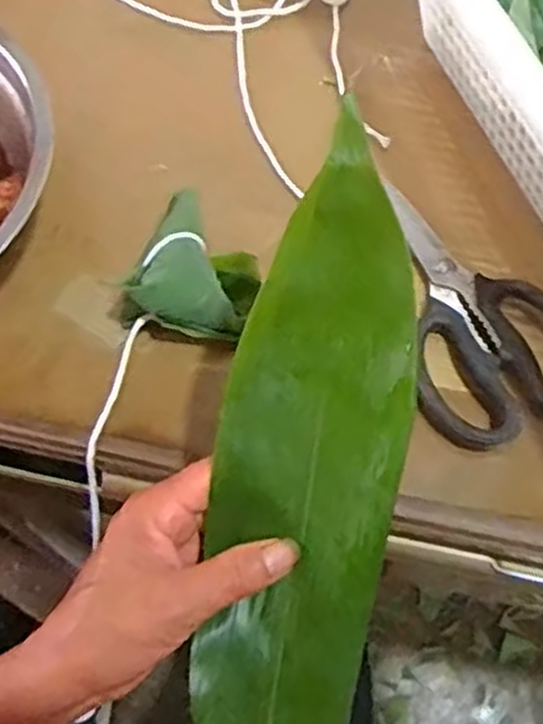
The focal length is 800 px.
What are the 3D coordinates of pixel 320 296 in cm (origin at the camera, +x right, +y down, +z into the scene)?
(2.0, -2.7, 33.5)

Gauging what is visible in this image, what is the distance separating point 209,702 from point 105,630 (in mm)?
60

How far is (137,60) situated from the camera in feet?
1.699

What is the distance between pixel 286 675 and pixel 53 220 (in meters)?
0.286

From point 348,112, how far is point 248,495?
168mm

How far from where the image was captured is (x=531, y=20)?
46.5 cm

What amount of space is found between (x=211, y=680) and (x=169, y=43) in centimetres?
38.8

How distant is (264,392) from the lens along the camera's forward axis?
1.147 feet

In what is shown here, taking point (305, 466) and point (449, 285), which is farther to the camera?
point (449, 285)

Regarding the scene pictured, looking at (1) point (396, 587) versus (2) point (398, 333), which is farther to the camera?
(1) point (396, 587)

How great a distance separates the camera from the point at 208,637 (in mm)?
356

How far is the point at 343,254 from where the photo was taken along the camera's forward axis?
32.7cm

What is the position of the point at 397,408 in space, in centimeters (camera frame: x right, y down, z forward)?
(5.4, 2.0, 34.4)

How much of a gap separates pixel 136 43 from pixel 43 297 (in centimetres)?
18.9

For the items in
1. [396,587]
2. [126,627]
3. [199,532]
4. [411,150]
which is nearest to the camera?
[126,627]

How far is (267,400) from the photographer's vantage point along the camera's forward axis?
351 millimetres

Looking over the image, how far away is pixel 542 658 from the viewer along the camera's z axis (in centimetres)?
109.2

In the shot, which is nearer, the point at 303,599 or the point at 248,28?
the point at 303,599

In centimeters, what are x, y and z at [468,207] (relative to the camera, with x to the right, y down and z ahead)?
(11.8, -9.3, 47.6)

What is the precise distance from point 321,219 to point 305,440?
9.7 centimetres

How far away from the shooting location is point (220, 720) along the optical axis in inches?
13.86

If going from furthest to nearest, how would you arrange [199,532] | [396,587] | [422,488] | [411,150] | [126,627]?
[396,587] → [411,150] → [422,488] → [199,532] → [126,627]

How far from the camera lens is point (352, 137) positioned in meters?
0.305
